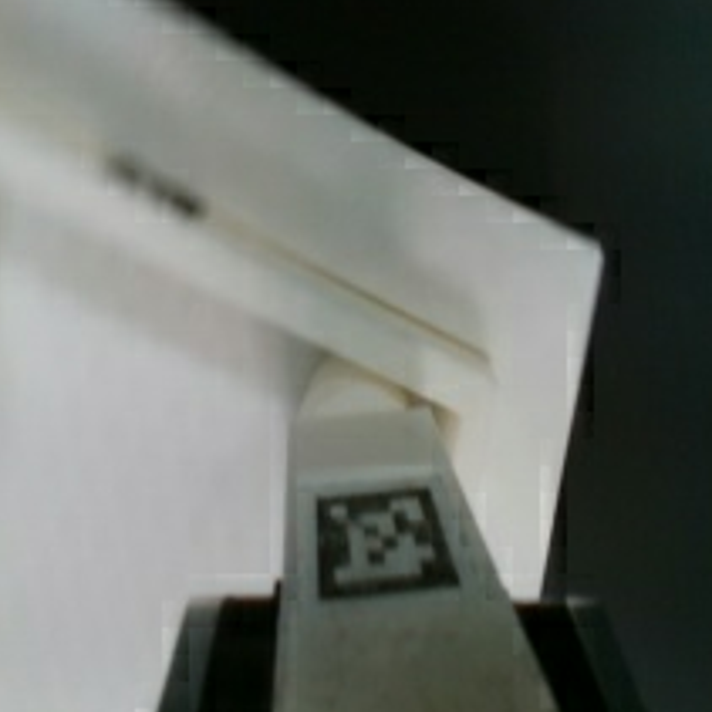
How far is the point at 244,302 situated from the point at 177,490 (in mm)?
48

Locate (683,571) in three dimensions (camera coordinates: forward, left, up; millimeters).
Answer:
(152, -93, -34)

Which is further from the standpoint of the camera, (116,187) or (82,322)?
(82,322)

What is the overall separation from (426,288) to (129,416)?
3.36 inches

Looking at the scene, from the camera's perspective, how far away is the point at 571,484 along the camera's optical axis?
0.492 feet

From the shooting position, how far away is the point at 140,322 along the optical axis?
0.146 m

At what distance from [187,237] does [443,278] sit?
5.8 cm

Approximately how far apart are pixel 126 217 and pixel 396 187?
60 millimetres

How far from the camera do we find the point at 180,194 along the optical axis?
0.119m

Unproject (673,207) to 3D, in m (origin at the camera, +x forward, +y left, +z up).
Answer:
(0.144, -0.085, 0.023)

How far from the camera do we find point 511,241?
119mm

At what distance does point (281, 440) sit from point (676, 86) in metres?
0.119

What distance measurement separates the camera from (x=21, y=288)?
145mm

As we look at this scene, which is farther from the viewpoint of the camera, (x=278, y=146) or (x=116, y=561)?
(x=116, y=561)

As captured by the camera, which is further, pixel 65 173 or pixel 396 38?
pixel 396 38

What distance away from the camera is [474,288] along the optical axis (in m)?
0.120

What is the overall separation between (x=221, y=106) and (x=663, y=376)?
12.3cm

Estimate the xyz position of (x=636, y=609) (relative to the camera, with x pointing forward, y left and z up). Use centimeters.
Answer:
(15.3, -8.0, -4.1)

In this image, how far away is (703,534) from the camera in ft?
0.495

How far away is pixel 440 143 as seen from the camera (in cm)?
14.3

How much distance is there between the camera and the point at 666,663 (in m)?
0.154
